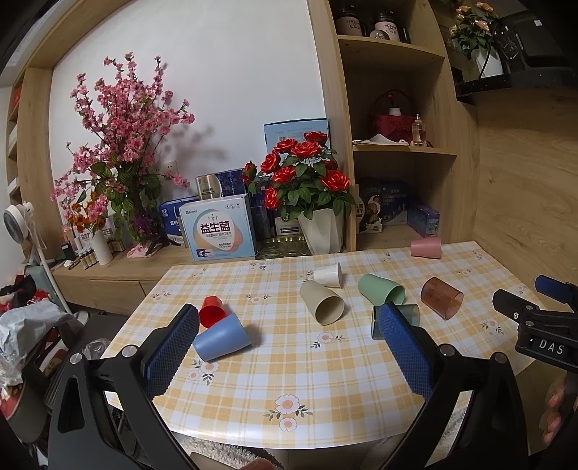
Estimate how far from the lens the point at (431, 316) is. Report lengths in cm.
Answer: 40.6 cm
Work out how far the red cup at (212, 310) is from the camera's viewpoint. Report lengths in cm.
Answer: 46.8 cm
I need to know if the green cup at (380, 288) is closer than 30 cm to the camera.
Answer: no
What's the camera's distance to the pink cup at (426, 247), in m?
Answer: 0.619 m
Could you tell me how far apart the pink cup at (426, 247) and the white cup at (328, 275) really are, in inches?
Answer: 14.2 in
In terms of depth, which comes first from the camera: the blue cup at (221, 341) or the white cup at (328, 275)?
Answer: the blue cup
